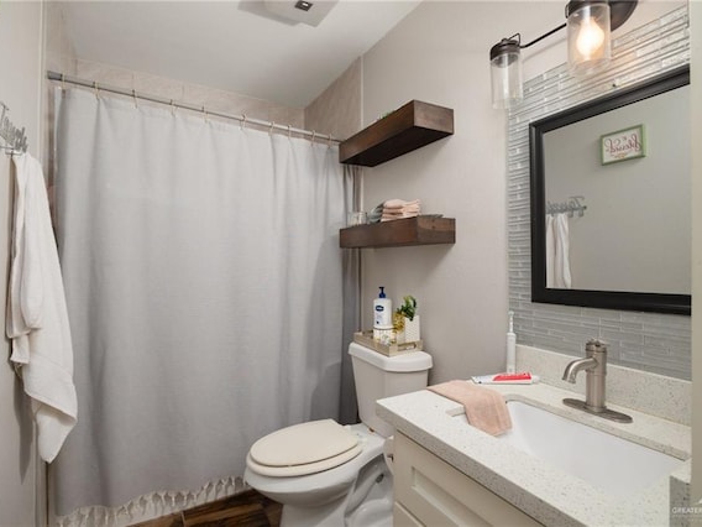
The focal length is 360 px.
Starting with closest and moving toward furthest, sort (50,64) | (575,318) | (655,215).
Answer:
1. (655,215)
2. (575,318)
3. (50,64)

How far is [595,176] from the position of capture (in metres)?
1.03

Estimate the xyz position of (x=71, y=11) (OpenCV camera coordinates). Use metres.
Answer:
(-1.33, -1.19, 1.70)

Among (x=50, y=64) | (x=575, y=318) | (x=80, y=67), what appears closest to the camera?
(x=575, y=318)

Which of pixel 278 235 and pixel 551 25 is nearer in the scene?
pixel 551 25

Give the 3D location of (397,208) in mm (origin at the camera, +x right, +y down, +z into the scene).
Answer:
(206, -246, 1621)

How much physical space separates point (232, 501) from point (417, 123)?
1952mm

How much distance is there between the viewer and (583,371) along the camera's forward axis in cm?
105

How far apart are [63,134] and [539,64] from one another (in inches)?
71.6

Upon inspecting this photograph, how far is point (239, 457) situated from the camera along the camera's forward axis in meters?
1.78

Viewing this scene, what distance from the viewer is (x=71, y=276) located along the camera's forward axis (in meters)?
1.47

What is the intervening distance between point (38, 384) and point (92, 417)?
591 mm

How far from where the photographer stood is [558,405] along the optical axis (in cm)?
97

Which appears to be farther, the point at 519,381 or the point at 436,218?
the point at 436,218

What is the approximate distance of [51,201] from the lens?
1.51 meters

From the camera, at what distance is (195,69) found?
2209mm

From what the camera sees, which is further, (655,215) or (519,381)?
(519,381)

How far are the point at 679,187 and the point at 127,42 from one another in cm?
248

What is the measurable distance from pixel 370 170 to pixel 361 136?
1.07ft

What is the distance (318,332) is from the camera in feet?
6.53

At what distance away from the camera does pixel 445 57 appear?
5.01 feet

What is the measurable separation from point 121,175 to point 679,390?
2022 millimetres

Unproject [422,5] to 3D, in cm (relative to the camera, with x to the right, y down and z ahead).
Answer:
(32, -117, 166)
